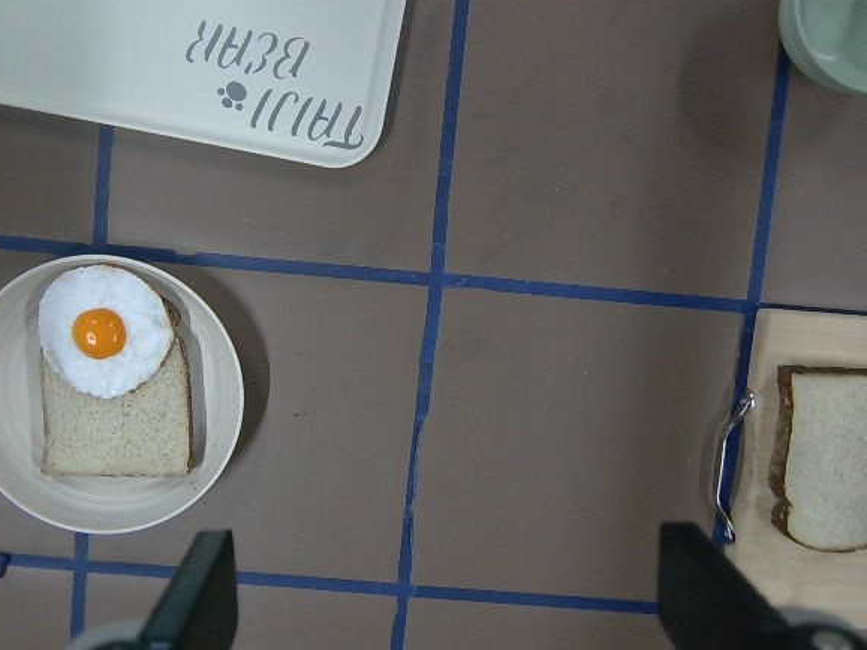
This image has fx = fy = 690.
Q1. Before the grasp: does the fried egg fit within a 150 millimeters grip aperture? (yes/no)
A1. Yes

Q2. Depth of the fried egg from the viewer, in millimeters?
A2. 477 millimeters

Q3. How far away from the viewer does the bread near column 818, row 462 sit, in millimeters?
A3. 506 millimeters

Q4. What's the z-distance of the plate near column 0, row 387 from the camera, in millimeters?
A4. 502 millimeters

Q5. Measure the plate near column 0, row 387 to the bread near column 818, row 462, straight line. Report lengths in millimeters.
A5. 600 millimeters

